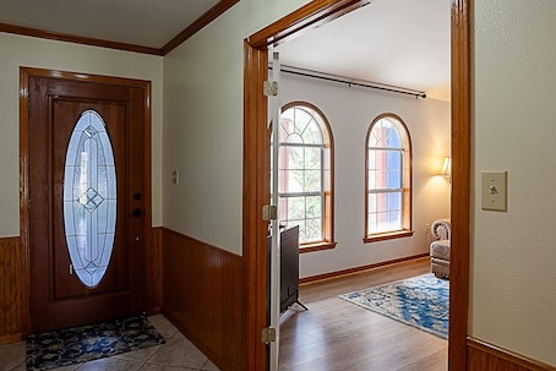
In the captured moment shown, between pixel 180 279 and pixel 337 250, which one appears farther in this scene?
pixel 337 250

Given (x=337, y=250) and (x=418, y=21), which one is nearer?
(x=418, y=21)

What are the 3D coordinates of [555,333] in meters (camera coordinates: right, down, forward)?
(0.73, 0.39, 1.13)

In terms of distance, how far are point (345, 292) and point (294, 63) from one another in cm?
263

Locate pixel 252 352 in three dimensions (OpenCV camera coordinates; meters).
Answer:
(-0.16, 1.00, 2.49)

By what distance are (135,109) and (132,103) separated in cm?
6

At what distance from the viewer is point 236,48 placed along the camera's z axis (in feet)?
8.40

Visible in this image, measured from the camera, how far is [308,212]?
5.11 m

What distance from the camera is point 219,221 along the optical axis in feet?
9.17

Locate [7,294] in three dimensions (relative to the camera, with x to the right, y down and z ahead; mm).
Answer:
(-2118, 852, 3112)

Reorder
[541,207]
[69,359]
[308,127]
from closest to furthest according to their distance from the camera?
1. [541,207]
2. [69,359]
3. [308,127]

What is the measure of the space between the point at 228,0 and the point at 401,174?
4.31 meters

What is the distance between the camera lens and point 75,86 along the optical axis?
11.0 ft

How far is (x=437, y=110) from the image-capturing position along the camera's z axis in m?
6.53

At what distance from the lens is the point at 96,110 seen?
3456mm

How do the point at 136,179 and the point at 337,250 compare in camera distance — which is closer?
the point at 136,179

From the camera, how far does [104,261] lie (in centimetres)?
355

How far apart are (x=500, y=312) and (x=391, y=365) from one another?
1.92 m

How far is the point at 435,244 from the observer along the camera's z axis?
5253 millimetres

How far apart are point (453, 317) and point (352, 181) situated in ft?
13.3

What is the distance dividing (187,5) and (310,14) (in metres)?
1.18

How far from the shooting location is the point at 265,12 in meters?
2.30

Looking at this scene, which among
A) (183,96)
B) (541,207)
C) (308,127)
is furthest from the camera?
(308,127)
